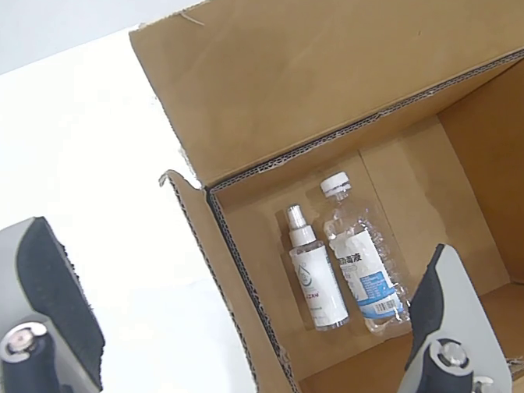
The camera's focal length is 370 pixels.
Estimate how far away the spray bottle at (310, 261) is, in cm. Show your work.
Real span ≈ 13.9 cm
Opposite edges: (291, 205), (334, 327)
Apparent span = √((334 - 291)² + (327 - 205)²) = 129 px
Depth = focal length × real span / apparent span = 370 × 13.9 / 129 = 39.9 cm
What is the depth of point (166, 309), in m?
0.44
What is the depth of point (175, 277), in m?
0.44
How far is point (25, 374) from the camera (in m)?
0.07
